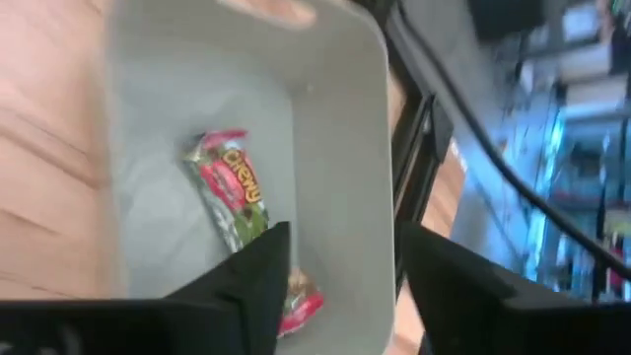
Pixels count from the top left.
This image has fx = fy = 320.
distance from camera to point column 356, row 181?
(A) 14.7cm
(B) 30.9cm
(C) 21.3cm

(C) 21.3cm

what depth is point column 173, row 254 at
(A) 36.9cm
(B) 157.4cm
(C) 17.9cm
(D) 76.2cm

(C) 17.9cm

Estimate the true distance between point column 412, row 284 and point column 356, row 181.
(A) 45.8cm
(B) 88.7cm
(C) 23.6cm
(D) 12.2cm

(D) 12.2cm

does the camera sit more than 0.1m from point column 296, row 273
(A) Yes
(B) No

(A) Yes

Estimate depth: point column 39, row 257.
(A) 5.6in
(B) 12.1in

(A) 5.6in

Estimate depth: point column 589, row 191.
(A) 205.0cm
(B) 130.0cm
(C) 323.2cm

(C) 323.2cm

